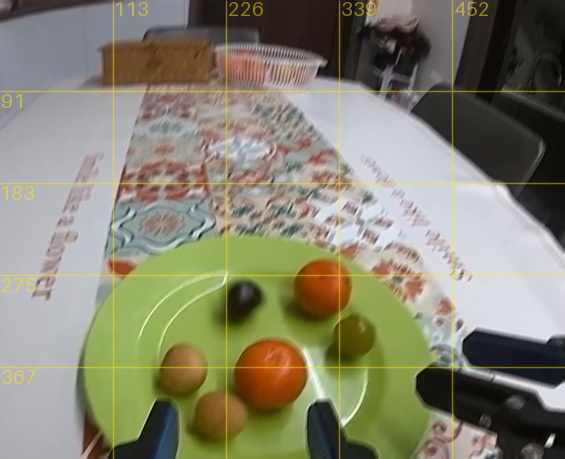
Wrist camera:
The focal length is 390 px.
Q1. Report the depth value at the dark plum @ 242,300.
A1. 10.0 inches

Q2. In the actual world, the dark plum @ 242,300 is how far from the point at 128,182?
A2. 9.5 inches

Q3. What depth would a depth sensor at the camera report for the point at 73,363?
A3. 8.4 inches

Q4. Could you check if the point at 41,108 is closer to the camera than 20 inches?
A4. no

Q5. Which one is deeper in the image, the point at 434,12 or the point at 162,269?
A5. the point at 434,12

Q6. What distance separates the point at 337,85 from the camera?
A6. 40.7 inches

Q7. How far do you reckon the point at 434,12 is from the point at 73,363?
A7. 89.7 inches

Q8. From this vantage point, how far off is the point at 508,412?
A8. 4.0 inches

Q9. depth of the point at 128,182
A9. 16.4 inches

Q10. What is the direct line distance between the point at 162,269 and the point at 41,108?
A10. 24.9 inches

